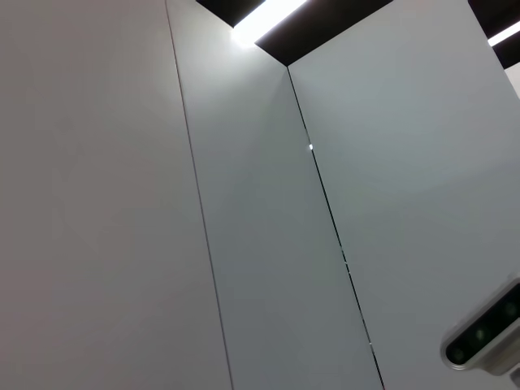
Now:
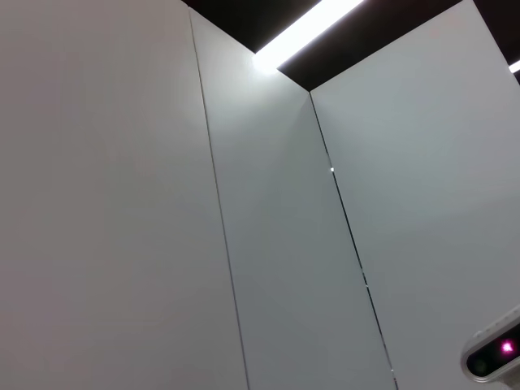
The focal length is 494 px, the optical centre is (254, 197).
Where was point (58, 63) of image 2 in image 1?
[20, 36]
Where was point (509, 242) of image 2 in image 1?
[486, 219]
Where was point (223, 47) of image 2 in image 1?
[198, 18]
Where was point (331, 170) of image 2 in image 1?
[310, 147]
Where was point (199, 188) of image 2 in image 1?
[175, 167]
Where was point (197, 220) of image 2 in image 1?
[172, 201]
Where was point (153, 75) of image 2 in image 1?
[124, 49]
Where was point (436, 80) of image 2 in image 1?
[416, 55]
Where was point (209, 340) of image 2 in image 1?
[186, 324]
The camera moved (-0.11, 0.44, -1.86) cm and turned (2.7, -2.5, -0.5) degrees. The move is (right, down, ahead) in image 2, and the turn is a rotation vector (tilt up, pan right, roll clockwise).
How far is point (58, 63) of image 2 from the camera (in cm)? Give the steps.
In image 1: (20, 36)
Lens distortion: small
Without the rotation = (20, 36) rotated by (-2.7, 2.5, 0.5) degrees = (50, 62)
Shift in x = 50 - 58 = -8 px, too small to triangulate
Depth ≈ 59.8 cm
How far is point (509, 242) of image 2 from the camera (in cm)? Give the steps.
In image 1: (486, 219)
Lens distortion: small
Without the rotation = (486, 219) rotated by (-2.7, 2.5, 0.5) degrees = (513, 245)
Shift in x = 513 - 509 = 4 px, too small to triangulate
Depth ≈ 88.7 cm
